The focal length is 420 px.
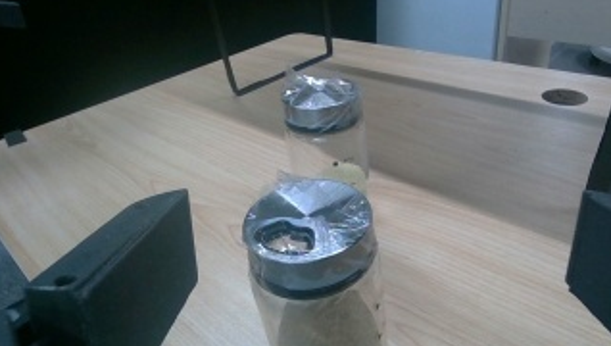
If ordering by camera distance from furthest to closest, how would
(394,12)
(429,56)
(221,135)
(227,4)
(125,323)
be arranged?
(394,12) > (227,4) > (429,56) > (221,135) > (125,323)

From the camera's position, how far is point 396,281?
29.6cm

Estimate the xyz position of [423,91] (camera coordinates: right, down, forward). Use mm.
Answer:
(166, -114, 573)

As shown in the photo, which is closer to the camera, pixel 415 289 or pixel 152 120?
pixel 415 289

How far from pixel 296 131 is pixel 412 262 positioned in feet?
0.430

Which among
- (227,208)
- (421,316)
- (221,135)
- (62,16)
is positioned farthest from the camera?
(62,16)

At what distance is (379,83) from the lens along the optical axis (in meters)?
0.617

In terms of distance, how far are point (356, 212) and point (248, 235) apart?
50 millimetres

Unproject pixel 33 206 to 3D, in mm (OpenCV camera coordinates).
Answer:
(-273, 34, 447)

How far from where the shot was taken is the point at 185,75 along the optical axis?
0.768 metres

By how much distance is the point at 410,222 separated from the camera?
346mm

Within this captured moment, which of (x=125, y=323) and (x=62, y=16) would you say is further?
(x=62, y=16)

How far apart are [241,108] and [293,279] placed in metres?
0.446

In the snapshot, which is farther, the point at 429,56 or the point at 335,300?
the point at 429,56

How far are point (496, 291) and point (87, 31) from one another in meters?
1.451

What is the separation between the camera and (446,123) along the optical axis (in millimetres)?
482

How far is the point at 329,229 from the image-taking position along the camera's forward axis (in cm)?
18.4

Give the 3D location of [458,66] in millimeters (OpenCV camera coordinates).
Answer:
(239, -167, 636)

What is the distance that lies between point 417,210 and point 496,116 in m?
0.208

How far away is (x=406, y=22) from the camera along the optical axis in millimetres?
2019

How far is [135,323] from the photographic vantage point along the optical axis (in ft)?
0.243

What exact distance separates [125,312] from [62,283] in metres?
0.011

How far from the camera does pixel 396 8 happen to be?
6.644 feet
